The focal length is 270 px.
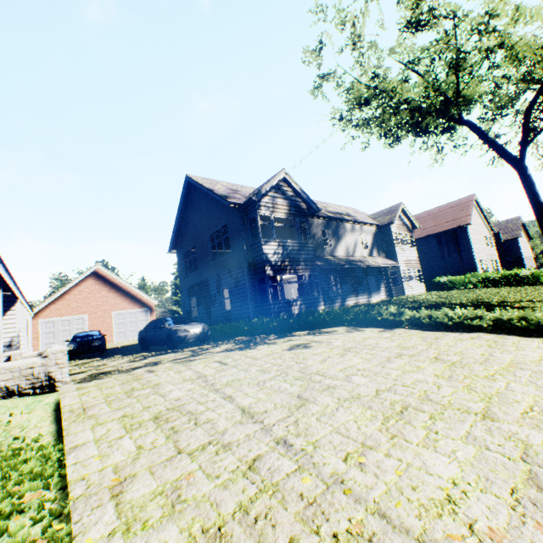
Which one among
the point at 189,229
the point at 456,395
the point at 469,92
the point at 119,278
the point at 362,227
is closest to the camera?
the point at 456,395

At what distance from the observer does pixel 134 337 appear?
27.7 meters

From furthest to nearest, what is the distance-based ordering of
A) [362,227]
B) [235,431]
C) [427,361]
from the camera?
[362,227] > [427,361] > [235,431]

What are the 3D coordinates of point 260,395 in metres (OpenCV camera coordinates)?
(-0.19, 2.20, 4.81)

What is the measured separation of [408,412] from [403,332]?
20.2 feet

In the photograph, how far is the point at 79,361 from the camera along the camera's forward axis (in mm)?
13992

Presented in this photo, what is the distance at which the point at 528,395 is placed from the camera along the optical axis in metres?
3.94

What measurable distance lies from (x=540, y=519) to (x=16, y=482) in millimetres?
5029

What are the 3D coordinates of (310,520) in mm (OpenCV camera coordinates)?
(314, 1985, 2164)

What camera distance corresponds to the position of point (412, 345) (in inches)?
290

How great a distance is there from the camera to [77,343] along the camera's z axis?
1641 cm

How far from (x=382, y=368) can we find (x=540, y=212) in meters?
15.3

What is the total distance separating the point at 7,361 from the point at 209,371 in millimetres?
13459

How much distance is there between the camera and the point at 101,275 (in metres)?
27.0

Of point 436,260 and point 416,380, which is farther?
point 436,260

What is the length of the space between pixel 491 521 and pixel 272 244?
13.9m

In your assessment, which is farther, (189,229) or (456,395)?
(189,229)

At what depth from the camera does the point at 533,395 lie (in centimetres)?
392

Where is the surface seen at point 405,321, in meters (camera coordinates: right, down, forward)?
(5.02, 1.90, 10.20)

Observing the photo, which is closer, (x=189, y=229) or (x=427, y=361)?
(x=427, y=361)

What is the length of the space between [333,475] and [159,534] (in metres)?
1.58

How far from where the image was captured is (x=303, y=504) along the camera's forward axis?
91.8 inches

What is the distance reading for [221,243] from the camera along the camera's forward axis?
25719mm
